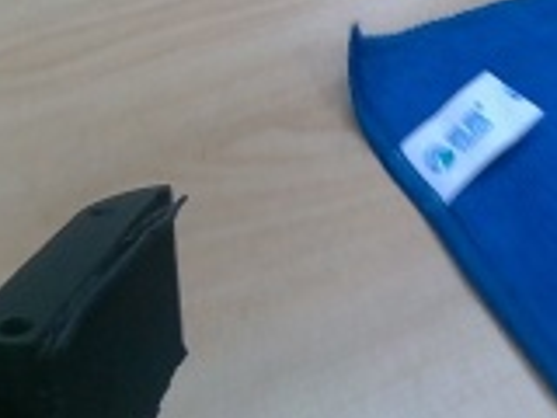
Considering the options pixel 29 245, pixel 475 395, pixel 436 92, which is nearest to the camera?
pixel 475 395

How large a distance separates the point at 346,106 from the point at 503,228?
5.5 cm

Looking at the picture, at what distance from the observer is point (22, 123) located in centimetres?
20.4

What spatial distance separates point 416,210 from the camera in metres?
0.19

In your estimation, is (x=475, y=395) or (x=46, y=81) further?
(x=46, y=81)

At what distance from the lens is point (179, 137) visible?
0.20 metres

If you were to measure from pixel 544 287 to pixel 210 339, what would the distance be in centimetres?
7.8

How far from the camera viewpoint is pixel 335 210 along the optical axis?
0.617ft

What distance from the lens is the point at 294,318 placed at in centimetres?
17.2

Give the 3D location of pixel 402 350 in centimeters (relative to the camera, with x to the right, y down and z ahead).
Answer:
(2.8, 3.1, 16.8)

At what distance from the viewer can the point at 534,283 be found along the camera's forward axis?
0.571 feet

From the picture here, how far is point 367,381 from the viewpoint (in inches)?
6.45

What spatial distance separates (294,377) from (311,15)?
4.48 inches

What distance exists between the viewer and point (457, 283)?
17.7 cm

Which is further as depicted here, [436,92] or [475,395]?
[436,92]

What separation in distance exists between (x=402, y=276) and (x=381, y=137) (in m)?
0.04

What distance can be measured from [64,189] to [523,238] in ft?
0.37

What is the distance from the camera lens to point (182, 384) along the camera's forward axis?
164 mm

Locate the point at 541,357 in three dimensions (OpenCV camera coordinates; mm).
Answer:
(59, 33, 165)

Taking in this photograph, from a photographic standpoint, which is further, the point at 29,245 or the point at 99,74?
the point at 99,74

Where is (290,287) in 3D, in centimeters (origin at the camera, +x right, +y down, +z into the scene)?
(0.3, 1.8, 17.6)

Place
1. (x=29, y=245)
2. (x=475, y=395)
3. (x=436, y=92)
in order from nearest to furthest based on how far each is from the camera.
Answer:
1. (x=475, y=395)
2. (x=29, y=245)
3. (x=436, y=92)

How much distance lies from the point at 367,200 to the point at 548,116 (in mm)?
59
